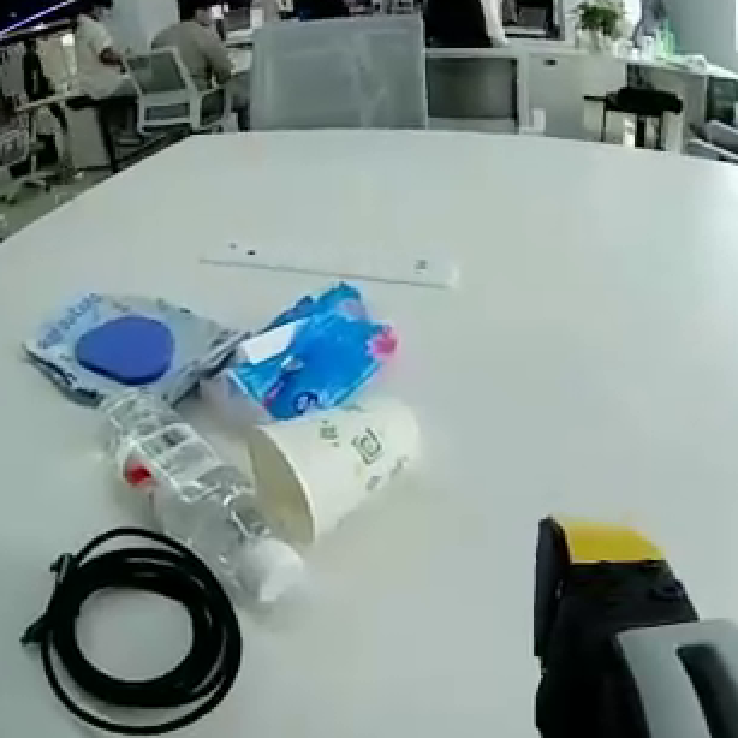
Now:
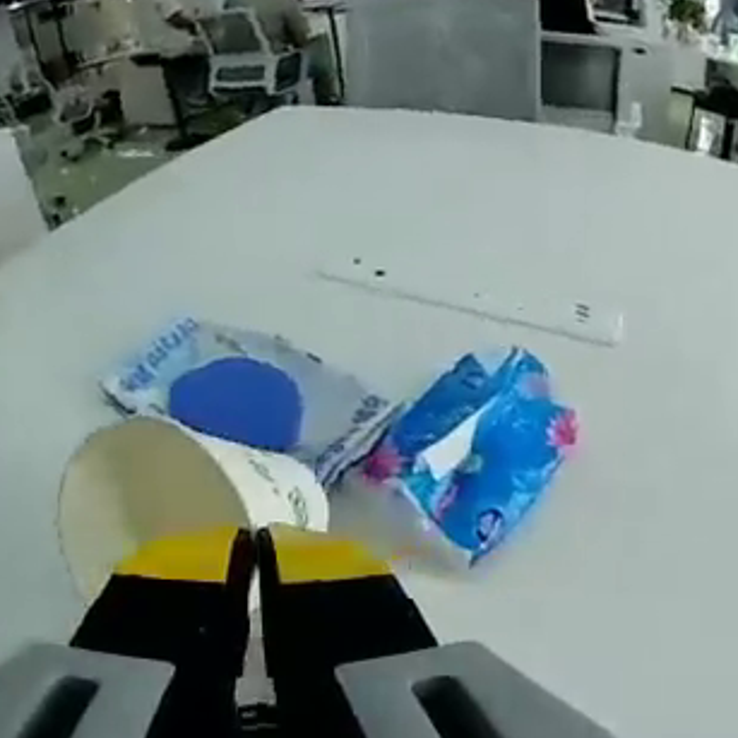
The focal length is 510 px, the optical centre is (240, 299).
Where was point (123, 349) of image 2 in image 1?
[41, 320]
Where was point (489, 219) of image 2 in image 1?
[354, 206]
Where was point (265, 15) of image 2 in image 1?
[188, 53]
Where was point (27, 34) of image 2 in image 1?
out of view
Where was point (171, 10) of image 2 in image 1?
[102, 46]
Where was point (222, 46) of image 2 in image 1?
[149, 86]
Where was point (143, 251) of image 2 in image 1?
[62, 254]
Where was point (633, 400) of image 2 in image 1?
[464, 323]
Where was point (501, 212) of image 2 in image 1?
[366, 200]
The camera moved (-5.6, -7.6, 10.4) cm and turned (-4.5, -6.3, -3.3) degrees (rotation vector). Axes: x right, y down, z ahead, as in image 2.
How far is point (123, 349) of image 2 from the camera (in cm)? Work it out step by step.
Match in image 1: (41, 320)
Lens distortion: too large to triangulate
Estimated depth ≈ 48.4 cm
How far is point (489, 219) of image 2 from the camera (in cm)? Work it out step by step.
Match in image 1: (354, 206)
Lens distortion: too large to triangulate
Estimated depth ≈ 55.6 cm
